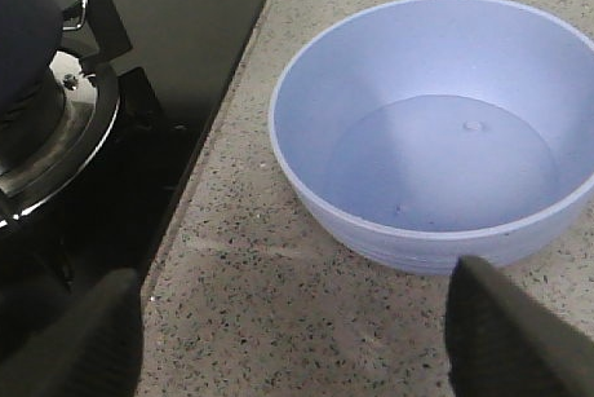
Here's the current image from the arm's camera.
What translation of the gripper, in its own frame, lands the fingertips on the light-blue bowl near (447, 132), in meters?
right 0.083 meters, down 0.045 meters, forward 0.217 meters
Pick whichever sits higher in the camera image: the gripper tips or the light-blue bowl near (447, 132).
the light-blue bowl near (447, 132)
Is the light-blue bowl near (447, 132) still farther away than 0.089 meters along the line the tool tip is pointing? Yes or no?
yes
